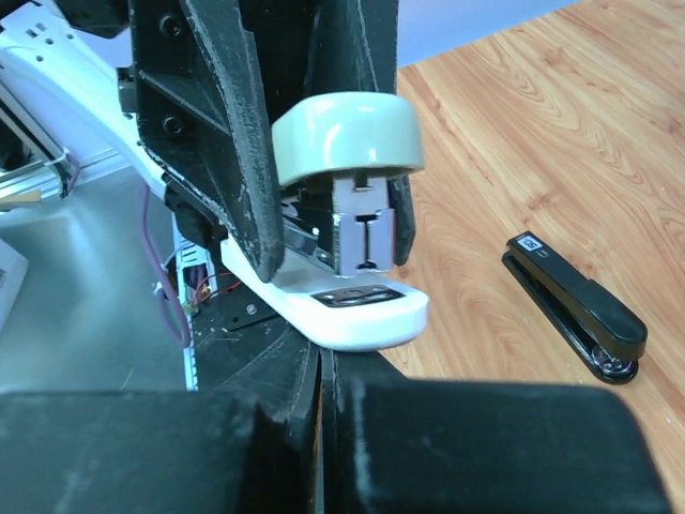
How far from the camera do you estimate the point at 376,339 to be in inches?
3.70

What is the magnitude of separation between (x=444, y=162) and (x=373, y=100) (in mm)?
500

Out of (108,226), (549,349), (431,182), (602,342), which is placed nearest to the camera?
(602,342)

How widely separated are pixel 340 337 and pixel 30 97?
721 millimetres

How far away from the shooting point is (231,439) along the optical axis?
0.109 ft

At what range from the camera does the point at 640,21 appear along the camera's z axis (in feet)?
2.129

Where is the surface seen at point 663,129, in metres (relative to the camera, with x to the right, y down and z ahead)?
(0.362, -0.145, 0.531)

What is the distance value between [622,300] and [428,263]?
7.01 inches

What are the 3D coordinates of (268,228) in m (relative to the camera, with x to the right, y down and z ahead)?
(-0.017, -0.006, 0.102)

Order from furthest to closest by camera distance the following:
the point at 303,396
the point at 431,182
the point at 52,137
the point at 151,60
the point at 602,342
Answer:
the point at 52,137, the point at 431,182, the point at 602,342, the point at 151,60, the point at 303,396

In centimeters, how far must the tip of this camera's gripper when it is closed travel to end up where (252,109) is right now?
6.8

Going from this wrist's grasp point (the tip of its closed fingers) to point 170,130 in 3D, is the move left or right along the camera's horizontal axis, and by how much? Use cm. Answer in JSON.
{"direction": "left", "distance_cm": 4.3}

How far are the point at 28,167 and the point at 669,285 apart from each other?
906 mm

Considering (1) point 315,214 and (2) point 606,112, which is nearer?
(1) point 315,214

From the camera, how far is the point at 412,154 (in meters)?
0.093

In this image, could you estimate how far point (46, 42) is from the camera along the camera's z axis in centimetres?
38.8

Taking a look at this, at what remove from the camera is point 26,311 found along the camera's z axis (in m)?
0.561

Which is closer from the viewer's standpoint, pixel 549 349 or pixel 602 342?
pixel 602 342

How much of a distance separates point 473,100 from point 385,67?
55.1 centimetres

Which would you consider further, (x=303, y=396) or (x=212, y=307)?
(x=212, y=307)

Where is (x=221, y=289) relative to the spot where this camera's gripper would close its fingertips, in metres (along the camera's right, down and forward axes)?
(-0.125, 0.020, 0.365)

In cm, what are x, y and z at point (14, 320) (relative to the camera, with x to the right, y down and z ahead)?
(-41.2, 8.0, 55.5)

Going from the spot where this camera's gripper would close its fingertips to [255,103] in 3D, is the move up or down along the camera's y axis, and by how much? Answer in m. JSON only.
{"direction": "up", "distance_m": 0.052}

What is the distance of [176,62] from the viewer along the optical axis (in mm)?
137

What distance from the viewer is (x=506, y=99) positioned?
24.12 inches

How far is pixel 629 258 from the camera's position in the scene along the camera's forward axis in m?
0.448

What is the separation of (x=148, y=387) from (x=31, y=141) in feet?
1.448
